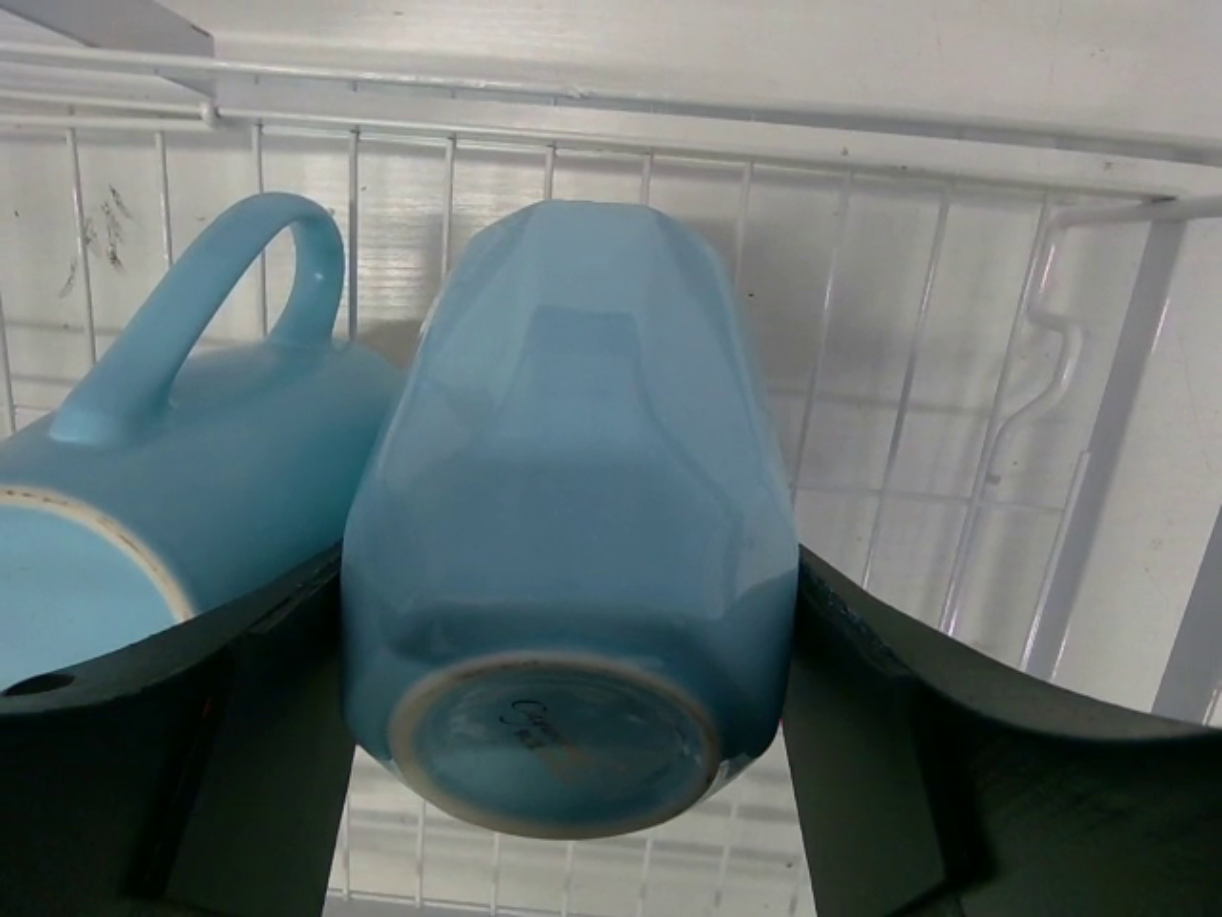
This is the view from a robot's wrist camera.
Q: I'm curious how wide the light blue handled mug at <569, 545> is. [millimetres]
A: My estimate is 68 mm.
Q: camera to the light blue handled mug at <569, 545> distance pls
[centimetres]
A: Estimated at 10.4 cm.
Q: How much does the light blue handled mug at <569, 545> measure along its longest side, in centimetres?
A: 12.3 cm or so.
